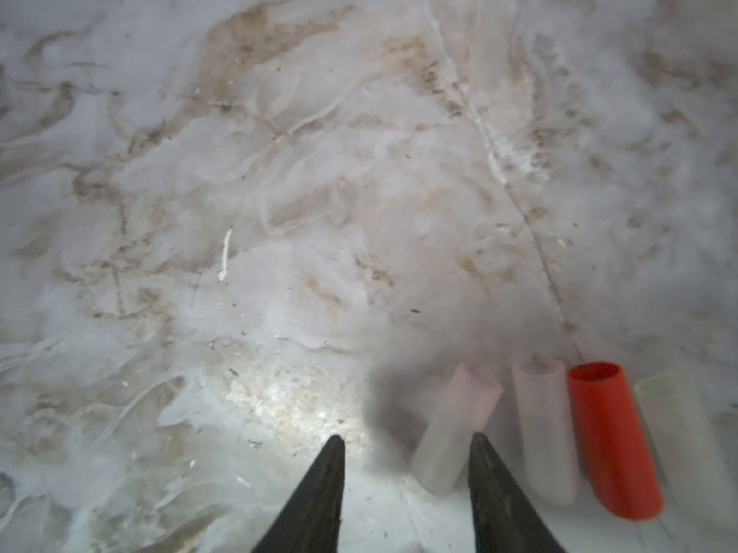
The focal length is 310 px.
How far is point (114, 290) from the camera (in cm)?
12.3
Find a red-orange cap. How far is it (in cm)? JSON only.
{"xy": [610, 436], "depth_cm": 8.8}
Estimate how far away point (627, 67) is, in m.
0.10
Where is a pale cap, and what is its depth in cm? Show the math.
Location: (680, 432)
Edge pixels: (658, 375), (716, 525)
Size in the image = √((716 - 658)² + (525 - 375)²) = 161 px
True size ≈ 4.8 cm
Depth = focal length × true size / size in the image = 310 × 4.8 / 161 = 9.2 cm
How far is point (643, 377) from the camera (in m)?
0.10
